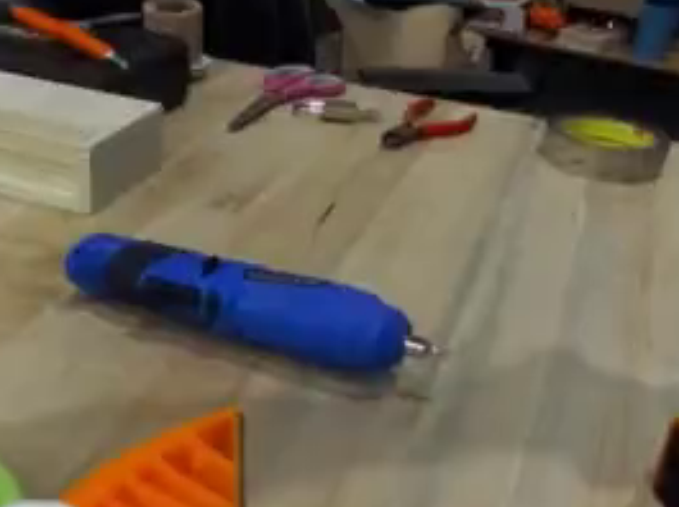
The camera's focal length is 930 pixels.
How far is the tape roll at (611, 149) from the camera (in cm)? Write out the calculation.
Real span ~ 10.2 cm
Edge pixels: (545, 133), (664, 163)
Apparent span = sqrt((664 - 545)**2 + (163 - 133)**2) = 123 px
Distance = focal length * real span / apparent span = 930 * 10.2 / 123 = 77.1 cm
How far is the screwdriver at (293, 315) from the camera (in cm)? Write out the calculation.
Real span ~ 22.3 cm
Edge pixels: (65, 258), (438, 352)
Apparent span = sqrt((438 - 65)**2 + (352 - 258)**2) = 385 px
Distance = focal length * real span / apparent span = 930 * 22.3 / 385 = 53.9 cm
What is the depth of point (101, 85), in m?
0.763
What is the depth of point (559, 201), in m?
0.747
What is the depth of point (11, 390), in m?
0.484
